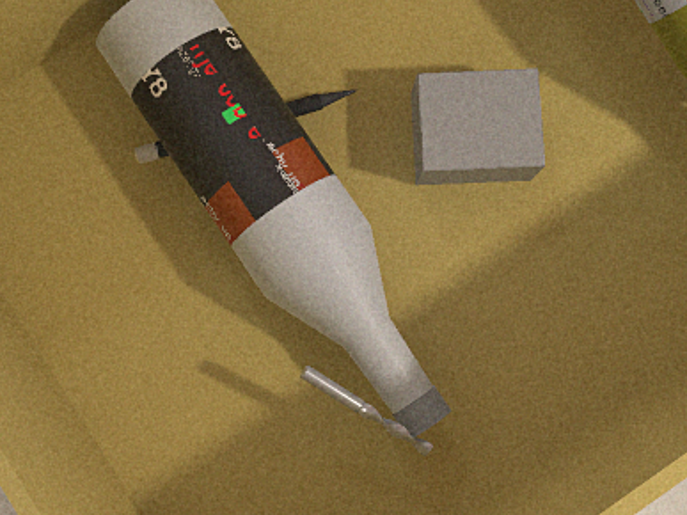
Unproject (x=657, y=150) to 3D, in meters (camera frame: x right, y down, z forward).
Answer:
(0.198, -0.068, 0.770)

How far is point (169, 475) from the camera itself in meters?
0.740

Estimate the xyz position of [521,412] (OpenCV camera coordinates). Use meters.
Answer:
(0.108, 0.094, 0.750)

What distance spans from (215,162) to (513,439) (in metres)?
0.248

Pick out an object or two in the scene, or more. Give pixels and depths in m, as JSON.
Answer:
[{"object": "box", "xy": [476, 126], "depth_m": 0.717}]

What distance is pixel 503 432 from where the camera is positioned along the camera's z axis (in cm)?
74.8

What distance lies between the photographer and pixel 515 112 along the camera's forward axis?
2.356 ft

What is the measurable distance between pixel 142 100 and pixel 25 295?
0.149 m

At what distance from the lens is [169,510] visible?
0.738 metres

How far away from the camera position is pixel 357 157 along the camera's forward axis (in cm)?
76.4

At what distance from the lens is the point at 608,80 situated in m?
0.774

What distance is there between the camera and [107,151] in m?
0.761

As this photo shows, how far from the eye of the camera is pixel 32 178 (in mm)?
758
